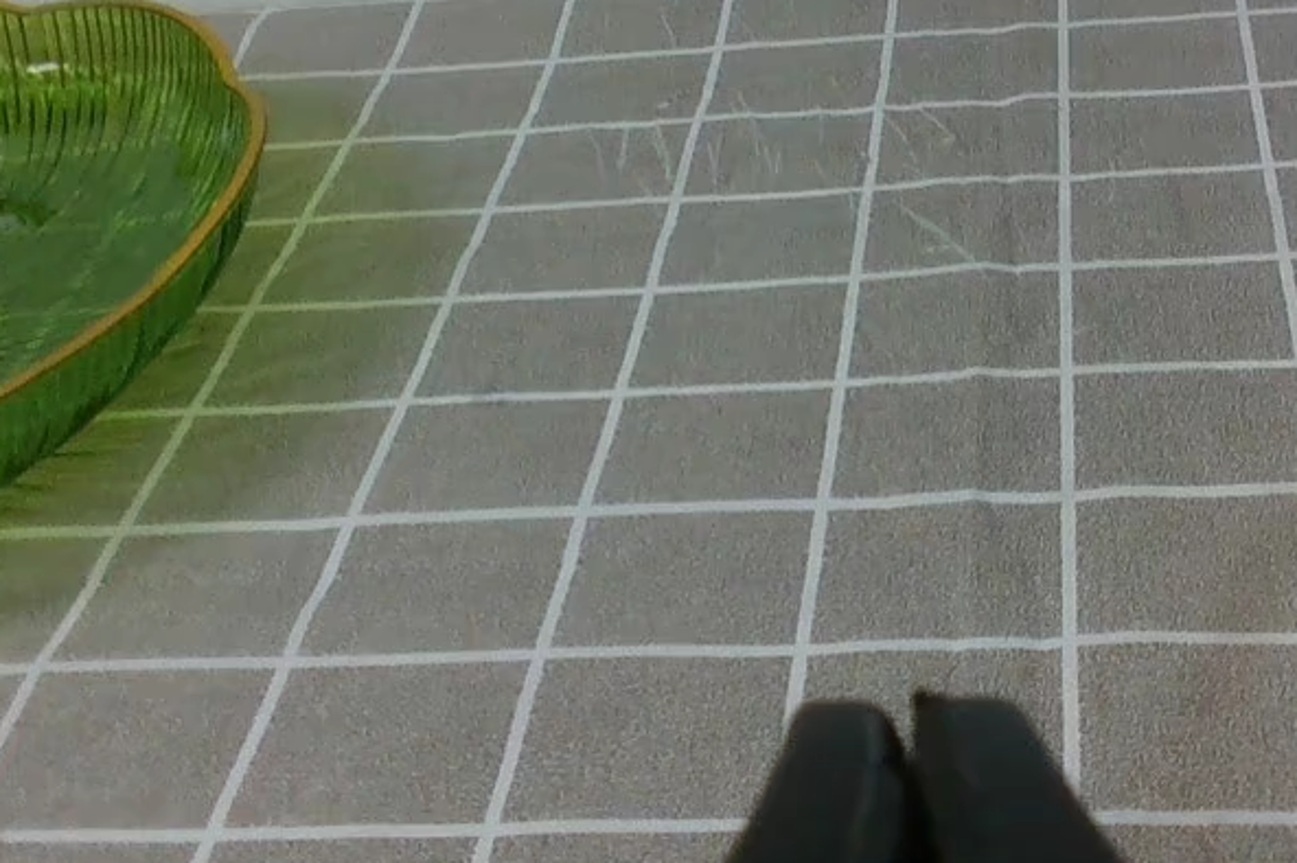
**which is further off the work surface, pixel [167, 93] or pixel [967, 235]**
pixel [167, 93]

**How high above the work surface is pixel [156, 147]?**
1.8 cm

